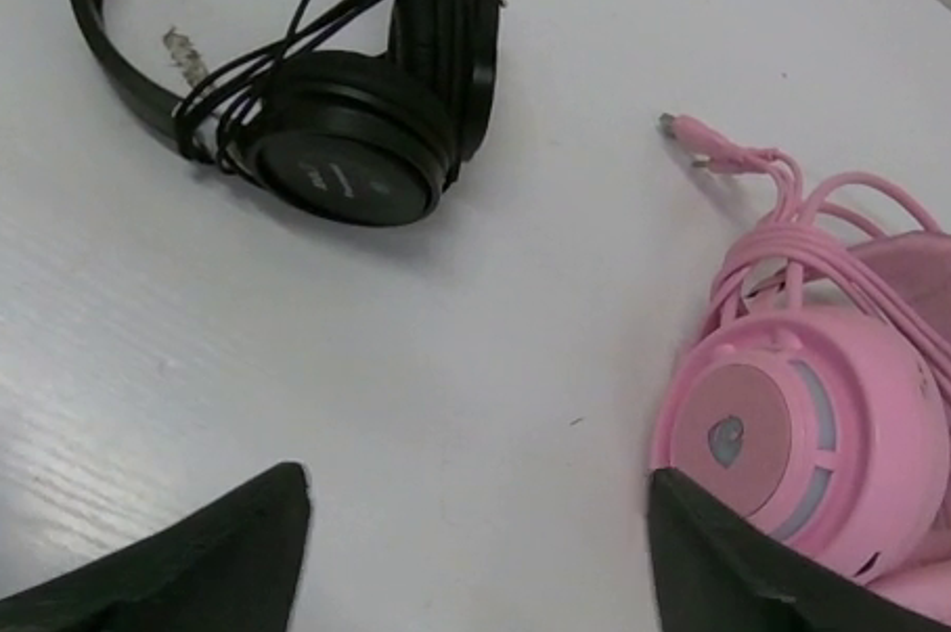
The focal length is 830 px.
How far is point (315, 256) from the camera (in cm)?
31.2
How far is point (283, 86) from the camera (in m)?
0.266
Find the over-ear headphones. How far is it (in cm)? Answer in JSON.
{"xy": [853, 421], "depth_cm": 24.9}
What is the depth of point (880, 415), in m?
0.245
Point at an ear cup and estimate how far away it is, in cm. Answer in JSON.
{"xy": [803, 415], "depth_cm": 25.2}
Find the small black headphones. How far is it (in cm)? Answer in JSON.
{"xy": [359, 139], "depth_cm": 26.0}
